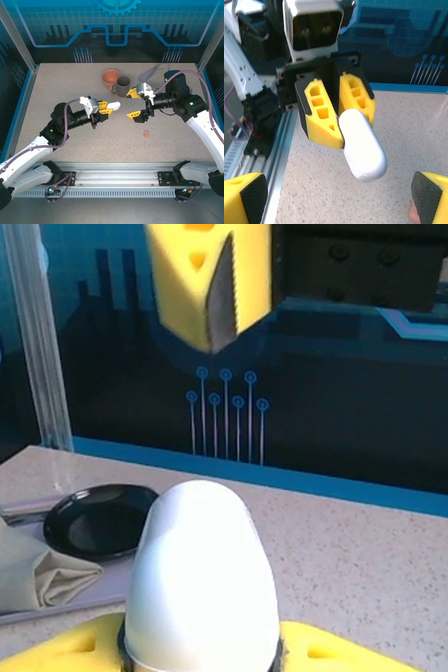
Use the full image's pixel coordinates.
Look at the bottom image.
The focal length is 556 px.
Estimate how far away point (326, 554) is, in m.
0.62
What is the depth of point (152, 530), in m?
0.08
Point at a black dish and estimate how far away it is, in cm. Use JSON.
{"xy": [97, 520], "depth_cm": 67.5}
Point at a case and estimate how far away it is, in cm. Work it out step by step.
Position in the image: (198, 594)
Opposite edges: (124, 636), (279, 636)
Apparent size = 279 - 124 = 155 px
Physical size ≈ 2.1 cm
Distance = focal length * physical size / apparent size = 556 * 2.1 / 155 = 7.5 cm
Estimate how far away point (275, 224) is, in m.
0.17
